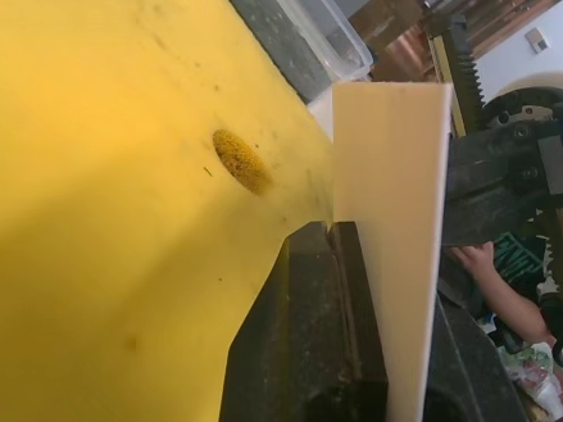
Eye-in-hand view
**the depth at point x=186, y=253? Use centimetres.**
Somewhere near 19.2 cm.

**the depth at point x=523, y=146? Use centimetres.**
Somewhere near 14.7 cm.

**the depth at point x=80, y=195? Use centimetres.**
Somewhere near 16.6 cm.

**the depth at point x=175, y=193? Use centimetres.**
Somewhere near 20.5 cm.

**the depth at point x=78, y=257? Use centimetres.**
Somewhere near 15.4 cm.

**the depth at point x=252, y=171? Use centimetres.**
Somewhere near 26.4 cm.

